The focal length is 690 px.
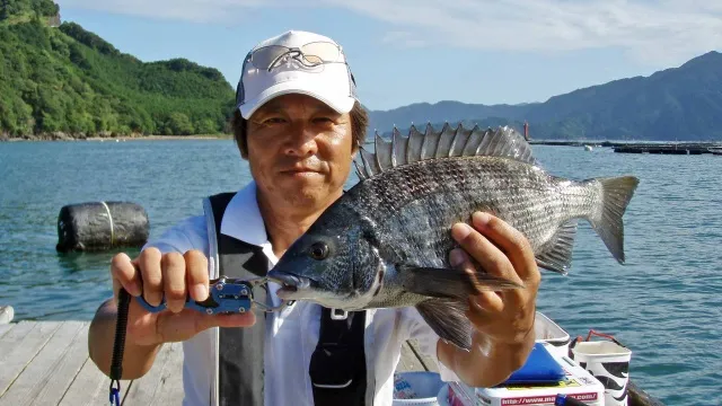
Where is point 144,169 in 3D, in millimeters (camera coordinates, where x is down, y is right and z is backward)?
(-2645, -17171, -54906)

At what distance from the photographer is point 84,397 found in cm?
545

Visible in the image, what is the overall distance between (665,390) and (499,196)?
830 cm

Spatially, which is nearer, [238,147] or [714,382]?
[238,147]

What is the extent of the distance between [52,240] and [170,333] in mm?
20250

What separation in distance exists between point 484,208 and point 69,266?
16.5 meters

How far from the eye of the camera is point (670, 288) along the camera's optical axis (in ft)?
47.1

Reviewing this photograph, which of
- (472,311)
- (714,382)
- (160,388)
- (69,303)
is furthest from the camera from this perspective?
(69,303)

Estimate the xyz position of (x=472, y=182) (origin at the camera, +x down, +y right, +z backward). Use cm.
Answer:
(-7, 38, -234)

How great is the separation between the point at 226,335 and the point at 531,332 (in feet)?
3.85

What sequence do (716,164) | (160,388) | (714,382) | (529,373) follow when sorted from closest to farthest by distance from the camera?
1. (529,373)
2. (160,388)
3. (714,382)
4. (716,164)

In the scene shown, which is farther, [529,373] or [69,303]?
[69,303]

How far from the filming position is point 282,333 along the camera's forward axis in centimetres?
281

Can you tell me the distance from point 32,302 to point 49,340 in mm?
7830

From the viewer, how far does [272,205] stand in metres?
2.88

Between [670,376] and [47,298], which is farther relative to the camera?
[47,298]

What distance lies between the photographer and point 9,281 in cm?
1546

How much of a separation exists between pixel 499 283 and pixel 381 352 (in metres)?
0.91

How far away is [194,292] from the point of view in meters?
2.02

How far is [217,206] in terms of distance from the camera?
9.64 ft

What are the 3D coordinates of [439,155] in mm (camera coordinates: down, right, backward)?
(-168, 275, -2422)

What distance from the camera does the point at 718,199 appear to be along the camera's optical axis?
30.6 m

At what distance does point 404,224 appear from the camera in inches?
86.8
